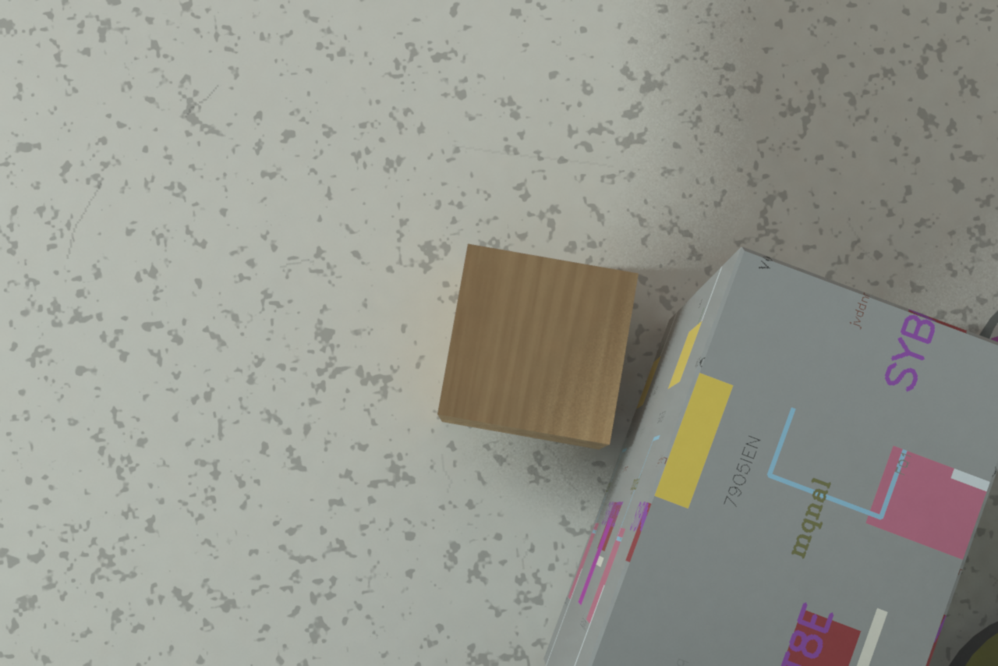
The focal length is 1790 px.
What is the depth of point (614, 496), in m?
0.474
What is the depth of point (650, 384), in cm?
49.7
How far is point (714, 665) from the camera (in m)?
0.363
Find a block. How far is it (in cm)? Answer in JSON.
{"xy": [537, 347], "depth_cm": 47.6}
